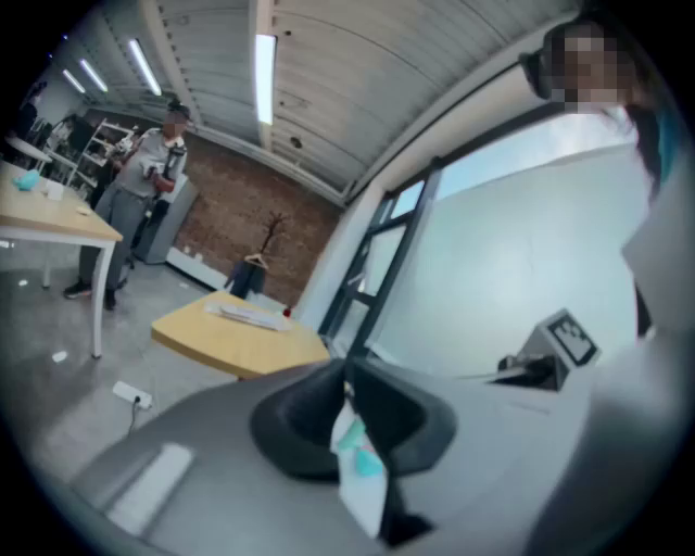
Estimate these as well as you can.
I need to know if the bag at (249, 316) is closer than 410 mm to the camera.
no
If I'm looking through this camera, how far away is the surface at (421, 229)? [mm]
approx. 1249 mm
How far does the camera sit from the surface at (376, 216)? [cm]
approx. 217.7 cm
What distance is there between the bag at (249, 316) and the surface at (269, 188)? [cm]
approx. 301.1 cm
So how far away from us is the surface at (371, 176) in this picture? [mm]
approx. 2223 mm
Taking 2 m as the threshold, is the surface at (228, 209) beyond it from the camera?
yes
